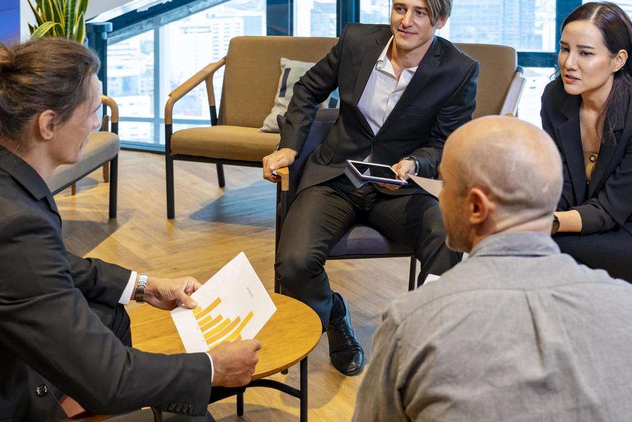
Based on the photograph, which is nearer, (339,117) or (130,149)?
(339,117)

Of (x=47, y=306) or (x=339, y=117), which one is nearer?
(x=47, y=306)

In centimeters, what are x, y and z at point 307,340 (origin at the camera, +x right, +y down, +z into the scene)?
(-2, 33, 232)

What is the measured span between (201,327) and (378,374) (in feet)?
3.20

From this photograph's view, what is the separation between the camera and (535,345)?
1.25 metres

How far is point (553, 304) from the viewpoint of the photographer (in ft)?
4.16

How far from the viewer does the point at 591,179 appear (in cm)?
297

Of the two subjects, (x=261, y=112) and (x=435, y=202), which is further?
(x=261, y=112)

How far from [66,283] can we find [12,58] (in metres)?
0.46

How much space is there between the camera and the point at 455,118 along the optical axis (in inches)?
140

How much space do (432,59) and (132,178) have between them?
3.35 meters

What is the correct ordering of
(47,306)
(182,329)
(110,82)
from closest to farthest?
(47,306) < (182,329) < (110,82)

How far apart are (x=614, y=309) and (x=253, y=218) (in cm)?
416

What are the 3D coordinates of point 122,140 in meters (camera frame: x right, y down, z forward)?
(-1.58, -0.57, 7.41)

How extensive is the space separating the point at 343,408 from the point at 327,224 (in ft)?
2.18

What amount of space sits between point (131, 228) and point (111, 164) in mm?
417

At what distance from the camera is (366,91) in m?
3.60

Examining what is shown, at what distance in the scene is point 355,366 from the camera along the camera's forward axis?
335 cm

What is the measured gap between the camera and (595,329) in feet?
4.13

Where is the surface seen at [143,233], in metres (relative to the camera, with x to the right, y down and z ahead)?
(-0.95, 0.13, 5.01)

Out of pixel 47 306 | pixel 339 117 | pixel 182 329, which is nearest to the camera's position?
pixel 47 306

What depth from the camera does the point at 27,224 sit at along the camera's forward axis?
5.47ft

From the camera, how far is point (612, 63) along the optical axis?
295 cm
